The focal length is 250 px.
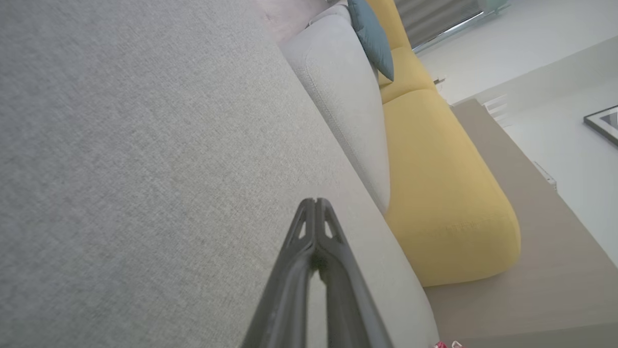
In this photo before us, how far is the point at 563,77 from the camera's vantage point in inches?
60.56

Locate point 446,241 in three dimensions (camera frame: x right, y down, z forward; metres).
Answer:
(0.415, 0.204, 0.731)

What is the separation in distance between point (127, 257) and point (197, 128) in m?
0.099

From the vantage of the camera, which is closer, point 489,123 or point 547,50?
point 489,123

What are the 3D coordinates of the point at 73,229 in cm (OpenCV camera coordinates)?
(-11.0, 2.6, 11.3)

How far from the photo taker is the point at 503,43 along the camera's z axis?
2.080 metres

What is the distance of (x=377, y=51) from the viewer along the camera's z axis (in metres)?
1.570

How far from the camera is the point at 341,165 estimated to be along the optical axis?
414 mm

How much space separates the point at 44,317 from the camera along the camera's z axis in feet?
0.314

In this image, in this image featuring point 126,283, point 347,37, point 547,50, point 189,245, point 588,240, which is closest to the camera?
point 126,283

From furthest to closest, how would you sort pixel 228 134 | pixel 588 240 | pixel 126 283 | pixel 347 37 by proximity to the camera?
pixel 347 37, pixel 588 240, pixel 228 134, pixel 126 283

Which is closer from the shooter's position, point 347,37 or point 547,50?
point 347,37

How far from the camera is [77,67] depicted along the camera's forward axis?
0.135 m

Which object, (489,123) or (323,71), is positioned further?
(489,123)

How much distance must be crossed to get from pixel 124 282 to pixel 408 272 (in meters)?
0.551

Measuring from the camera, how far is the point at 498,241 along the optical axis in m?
0.698

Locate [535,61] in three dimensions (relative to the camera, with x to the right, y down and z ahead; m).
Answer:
(1.536, -0.765, 1.621)

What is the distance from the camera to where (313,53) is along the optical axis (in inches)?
25.64

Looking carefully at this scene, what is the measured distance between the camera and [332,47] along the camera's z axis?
80.1 cm

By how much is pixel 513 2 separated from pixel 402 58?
1.843 metres

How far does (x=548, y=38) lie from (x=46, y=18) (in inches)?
104.30

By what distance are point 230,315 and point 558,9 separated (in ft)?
10.590
